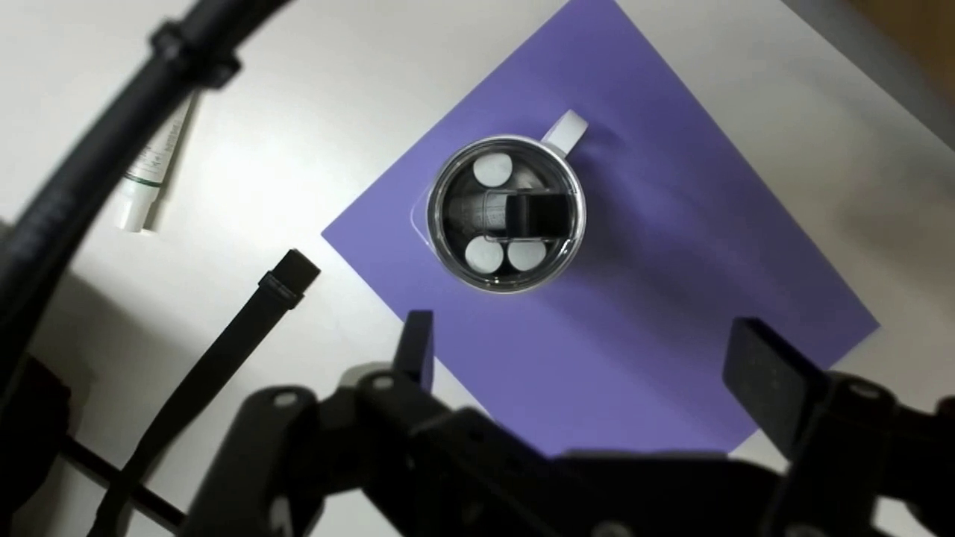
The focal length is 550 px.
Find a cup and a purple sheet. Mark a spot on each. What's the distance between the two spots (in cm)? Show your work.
Cup: at (465, 203), depth ≈ 29.9 cm
Purple sheet: at (585, 356), depth ≈ 40.8 cm
Gap across the image ≈ 13.2 cm
Depth gap = 40.8 - 29.9 = 10.9 cm
Total distance = √(gap across the image² + depth gap²) = √(13.2² + 10.9²) = 17.1 cm
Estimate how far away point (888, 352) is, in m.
0.411
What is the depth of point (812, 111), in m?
0.385
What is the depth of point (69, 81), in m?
0.375
